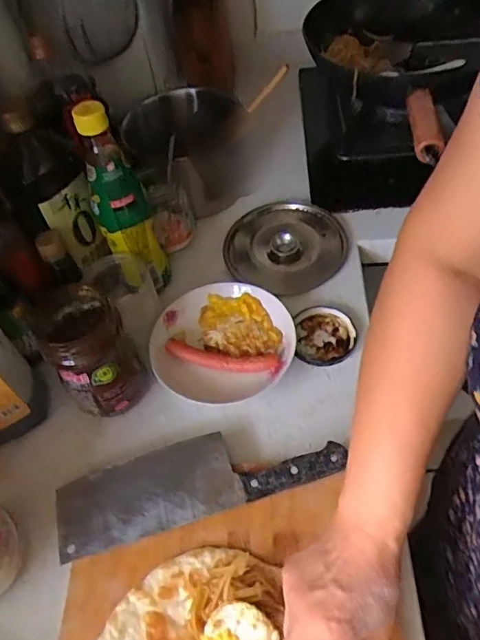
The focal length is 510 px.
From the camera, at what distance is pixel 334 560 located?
0.378 m

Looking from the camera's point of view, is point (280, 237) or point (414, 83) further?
point (414, 83)

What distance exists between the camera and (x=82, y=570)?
0.480 meters

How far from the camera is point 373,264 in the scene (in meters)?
0.774

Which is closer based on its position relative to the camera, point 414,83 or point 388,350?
point 388,350

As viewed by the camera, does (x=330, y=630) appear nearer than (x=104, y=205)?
Yes

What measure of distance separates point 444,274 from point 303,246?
0.418 metres

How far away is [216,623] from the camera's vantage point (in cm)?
41.7

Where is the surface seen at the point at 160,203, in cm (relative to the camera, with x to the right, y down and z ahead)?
(-10.6, -15.6, 68.3)

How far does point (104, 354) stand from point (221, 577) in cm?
23.1

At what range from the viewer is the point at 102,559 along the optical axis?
18.83 inches

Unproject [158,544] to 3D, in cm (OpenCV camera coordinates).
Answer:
(-7.7, 21.2, 48.2)

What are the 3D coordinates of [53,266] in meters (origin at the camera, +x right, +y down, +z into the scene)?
(-0.219, -0.063, 0.600)

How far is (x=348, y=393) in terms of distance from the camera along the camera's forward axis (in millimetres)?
596

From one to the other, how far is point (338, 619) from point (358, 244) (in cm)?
51.3

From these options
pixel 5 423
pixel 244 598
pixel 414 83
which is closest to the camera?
pixel 244 598

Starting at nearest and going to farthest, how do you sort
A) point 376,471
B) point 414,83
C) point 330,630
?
point 330,630 → point 376,471 → point 414,83

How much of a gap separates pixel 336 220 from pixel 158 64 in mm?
533

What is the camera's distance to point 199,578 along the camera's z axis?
18.17 inches

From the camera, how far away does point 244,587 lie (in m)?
0.437

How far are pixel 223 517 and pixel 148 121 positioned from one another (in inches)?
25.39

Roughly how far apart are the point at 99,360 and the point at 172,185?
0.322 meters

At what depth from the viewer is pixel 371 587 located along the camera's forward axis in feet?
1.176
